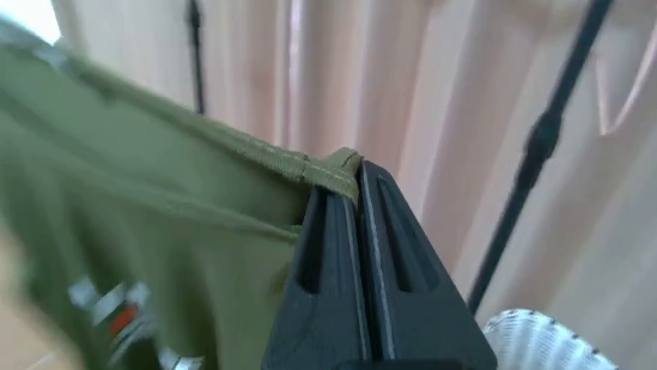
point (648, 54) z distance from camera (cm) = 52.5
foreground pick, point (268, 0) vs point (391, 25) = point (391, 25)
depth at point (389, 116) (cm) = 75.1
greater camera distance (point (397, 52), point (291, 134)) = point (291, 134)
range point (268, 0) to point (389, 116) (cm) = 34.9
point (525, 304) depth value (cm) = 68.7
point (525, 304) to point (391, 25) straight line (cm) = 54.1
